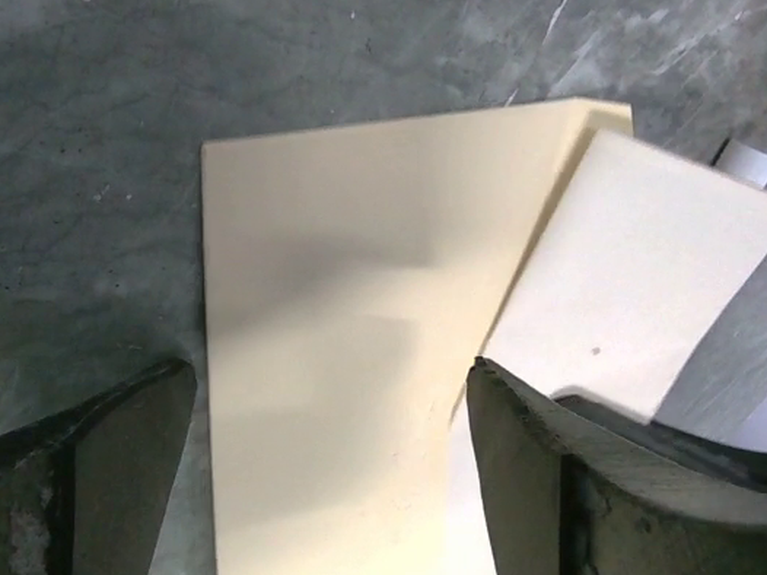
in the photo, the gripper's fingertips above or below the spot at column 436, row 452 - above
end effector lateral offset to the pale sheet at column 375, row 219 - 1.3 centimeters right
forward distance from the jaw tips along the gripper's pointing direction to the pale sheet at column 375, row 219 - 3.4 centimeters
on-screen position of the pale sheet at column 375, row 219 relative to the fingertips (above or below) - above
